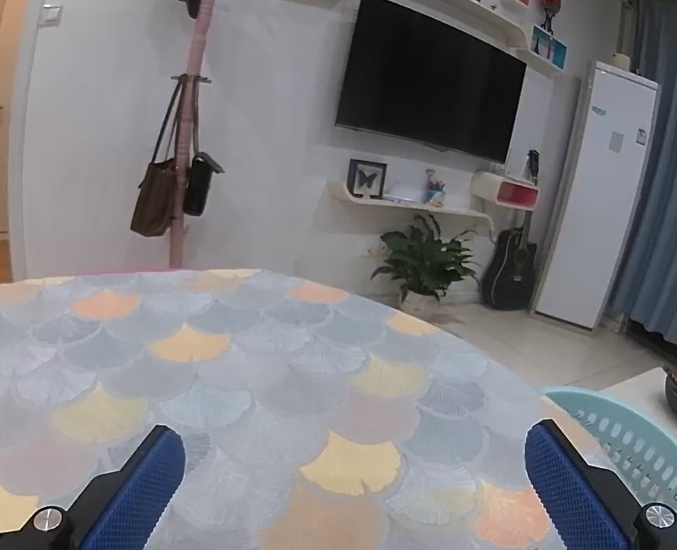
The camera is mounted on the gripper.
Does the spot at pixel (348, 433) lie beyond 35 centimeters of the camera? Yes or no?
no

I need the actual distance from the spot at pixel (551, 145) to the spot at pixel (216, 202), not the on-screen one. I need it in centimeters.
207.6

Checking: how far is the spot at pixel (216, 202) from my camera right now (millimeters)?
1685

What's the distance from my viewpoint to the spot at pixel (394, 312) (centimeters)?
39.0

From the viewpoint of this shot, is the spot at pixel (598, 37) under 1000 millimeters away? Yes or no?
no

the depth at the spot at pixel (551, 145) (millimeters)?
2435

